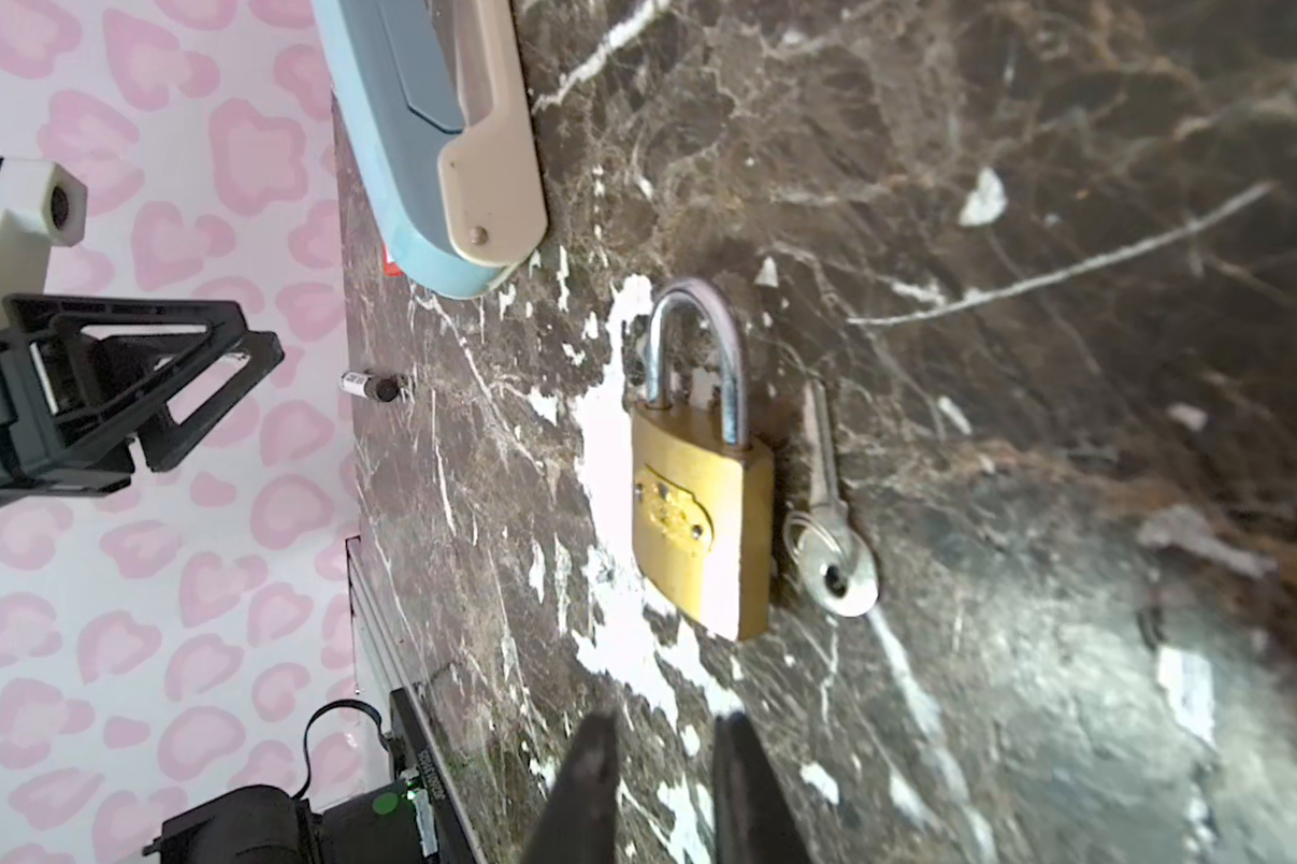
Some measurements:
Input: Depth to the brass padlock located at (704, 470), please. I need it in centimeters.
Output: 15.6 cm.
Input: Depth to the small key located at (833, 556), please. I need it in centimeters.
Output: 14.3 cm.
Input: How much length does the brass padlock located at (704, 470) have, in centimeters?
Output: 7.2 cm.
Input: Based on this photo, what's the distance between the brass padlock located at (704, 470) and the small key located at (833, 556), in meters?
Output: 0.031 m.
